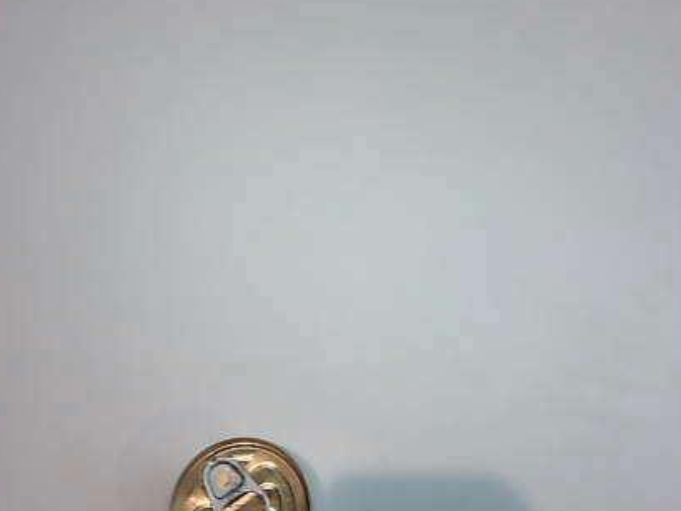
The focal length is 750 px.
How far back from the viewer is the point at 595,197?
392mm

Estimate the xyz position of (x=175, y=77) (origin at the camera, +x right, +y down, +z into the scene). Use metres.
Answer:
(-0.092, -0.099, 0.425)

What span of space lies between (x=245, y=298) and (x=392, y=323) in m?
0.07

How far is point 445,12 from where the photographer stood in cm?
44.8

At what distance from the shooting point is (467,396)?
344 millimetres

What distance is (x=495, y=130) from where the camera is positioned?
41.0 centimetres

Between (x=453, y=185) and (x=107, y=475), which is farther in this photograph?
(x=453, y=185)

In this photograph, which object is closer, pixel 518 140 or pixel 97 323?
pixel 97 323

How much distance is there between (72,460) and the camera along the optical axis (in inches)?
12.98

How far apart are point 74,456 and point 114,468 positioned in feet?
0.06

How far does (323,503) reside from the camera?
1.058ft

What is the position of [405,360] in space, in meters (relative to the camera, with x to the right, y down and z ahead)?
(0.030, 0.049, 0.351)

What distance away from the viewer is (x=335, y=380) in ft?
1.14

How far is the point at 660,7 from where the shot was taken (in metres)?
0.45

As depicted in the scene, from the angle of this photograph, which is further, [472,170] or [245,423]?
[472,170]

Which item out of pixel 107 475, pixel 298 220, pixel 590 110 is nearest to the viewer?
pixel 107 475

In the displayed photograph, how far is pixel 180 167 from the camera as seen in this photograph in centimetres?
39.8

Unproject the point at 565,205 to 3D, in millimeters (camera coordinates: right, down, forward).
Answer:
(115, -25, 390)

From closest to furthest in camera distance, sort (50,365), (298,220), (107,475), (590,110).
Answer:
(107,475) < (50,365) < (298,220) < (590,110)

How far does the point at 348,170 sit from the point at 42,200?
0.16 meters

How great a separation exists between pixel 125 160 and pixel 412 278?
163 mm

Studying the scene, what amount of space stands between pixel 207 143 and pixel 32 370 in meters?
0.14

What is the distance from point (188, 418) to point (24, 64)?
0.749ft
